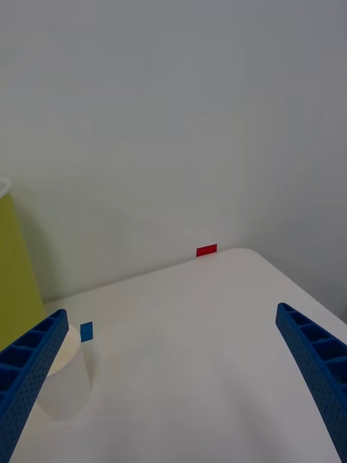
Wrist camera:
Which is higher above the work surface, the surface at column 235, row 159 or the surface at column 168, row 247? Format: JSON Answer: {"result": "surface at column 235, row 159"}
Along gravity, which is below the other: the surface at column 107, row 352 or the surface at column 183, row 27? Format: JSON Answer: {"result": "surface at column 107, row 352"}
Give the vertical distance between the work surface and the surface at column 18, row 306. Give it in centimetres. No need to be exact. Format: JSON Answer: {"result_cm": 10}
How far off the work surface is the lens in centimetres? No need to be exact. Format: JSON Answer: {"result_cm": 30}
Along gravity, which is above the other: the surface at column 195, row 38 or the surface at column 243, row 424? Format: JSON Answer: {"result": "surface at column 195, row 38"}
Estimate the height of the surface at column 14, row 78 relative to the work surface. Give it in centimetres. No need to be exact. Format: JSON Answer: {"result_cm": 34}
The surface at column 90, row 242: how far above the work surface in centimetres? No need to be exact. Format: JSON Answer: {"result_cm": 9}
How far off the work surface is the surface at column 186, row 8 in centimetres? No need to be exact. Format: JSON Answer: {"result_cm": 40}
